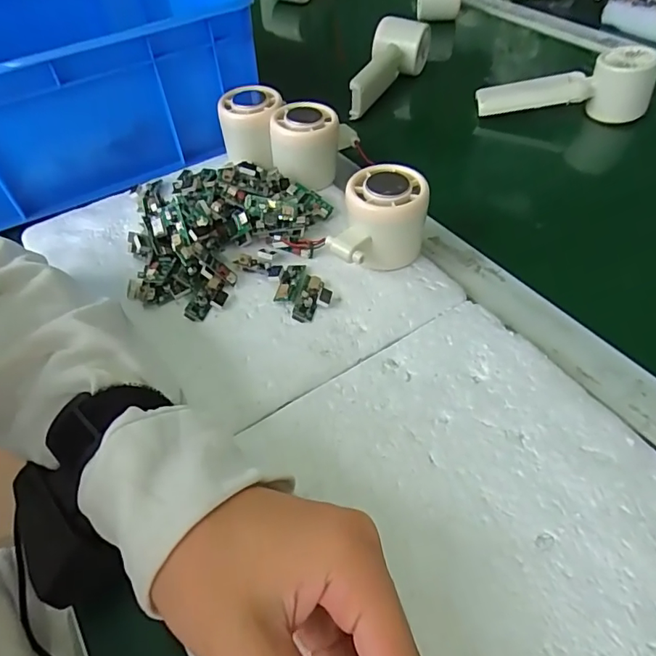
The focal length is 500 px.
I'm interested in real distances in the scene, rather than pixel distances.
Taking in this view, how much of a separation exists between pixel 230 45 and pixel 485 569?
1.428ft

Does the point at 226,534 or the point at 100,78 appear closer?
the point at 226,534

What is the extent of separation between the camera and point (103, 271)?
1.259 ft

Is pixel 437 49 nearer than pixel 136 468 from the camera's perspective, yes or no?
No

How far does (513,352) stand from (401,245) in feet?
0.34

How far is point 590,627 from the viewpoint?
8.78 inches

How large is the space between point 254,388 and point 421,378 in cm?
10.2

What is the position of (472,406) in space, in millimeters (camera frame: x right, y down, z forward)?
(84, 45, 296)

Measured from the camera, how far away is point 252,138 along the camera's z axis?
1.418 feet

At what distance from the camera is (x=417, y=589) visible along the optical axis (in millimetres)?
234

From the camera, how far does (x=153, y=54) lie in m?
0.39

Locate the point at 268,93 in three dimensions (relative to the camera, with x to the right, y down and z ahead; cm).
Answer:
(-5.2, -20.1, 42.9)

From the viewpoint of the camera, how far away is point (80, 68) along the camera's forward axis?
0.37 meters

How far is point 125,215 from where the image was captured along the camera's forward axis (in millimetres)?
421

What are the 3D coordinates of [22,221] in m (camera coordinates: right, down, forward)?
(-0.265, -0.092, 0.425)

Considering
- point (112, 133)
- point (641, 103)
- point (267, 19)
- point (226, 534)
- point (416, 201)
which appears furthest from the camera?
point (267, 19)

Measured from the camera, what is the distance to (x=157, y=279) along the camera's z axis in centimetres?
34.8

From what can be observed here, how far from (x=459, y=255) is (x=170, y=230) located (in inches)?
8.63

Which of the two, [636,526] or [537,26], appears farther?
[537,26]

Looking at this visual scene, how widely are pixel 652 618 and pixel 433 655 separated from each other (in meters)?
0.10

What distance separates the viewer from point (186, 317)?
339mm

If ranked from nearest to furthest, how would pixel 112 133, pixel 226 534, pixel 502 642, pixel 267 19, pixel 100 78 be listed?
pixel 226 534 → pixel 502 642 → pixel 100 78 → pixel 112 133 → pixel 267 19

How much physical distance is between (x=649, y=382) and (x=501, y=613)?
0.17 metres
